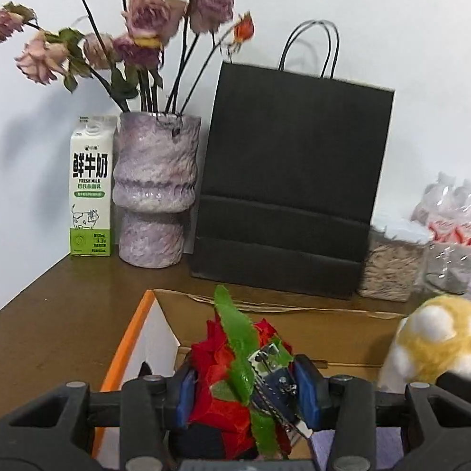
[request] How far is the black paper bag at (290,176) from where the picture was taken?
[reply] Around 19.7 inches
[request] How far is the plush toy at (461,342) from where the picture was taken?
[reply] Around 6.3 inches
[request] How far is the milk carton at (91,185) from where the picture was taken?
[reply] Around 20.7 inches
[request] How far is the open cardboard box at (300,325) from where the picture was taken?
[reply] Around 14.3 inches
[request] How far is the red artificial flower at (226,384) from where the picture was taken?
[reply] Around 5.0 inches
